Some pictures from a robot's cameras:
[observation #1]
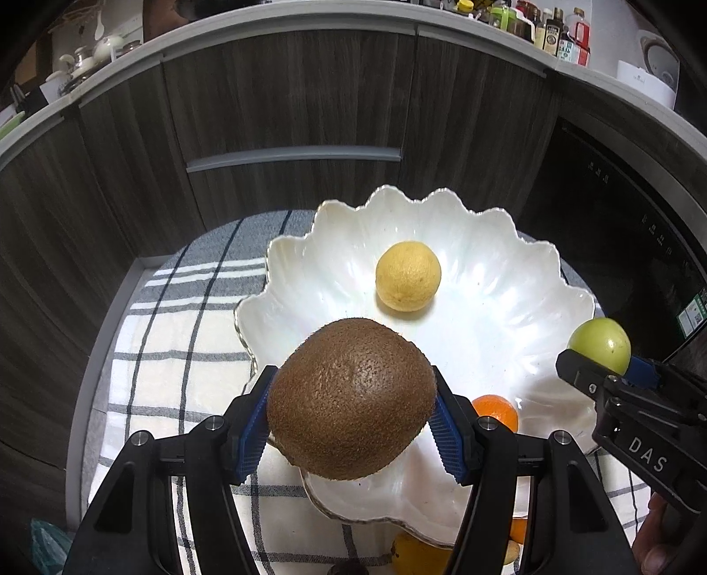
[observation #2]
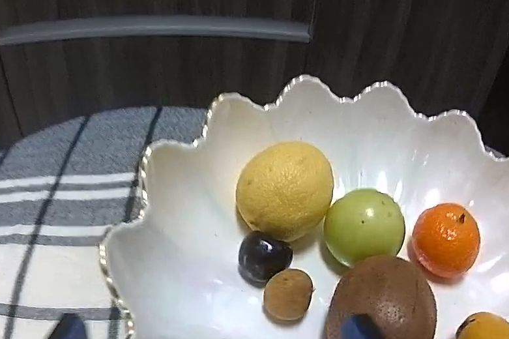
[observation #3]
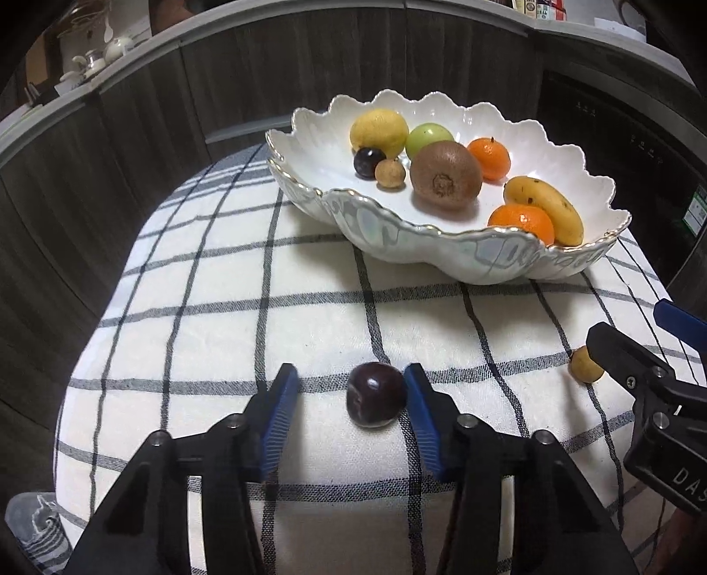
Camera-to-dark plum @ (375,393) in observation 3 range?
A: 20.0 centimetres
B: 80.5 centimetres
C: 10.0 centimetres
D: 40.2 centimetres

C

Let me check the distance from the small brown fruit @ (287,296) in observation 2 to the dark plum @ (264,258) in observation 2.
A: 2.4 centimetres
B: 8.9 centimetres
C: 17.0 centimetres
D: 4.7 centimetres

A

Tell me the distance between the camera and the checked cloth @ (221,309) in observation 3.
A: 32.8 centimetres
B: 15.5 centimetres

B

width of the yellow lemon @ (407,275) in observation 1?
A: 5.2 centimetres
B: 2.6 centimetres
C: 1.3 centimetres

A

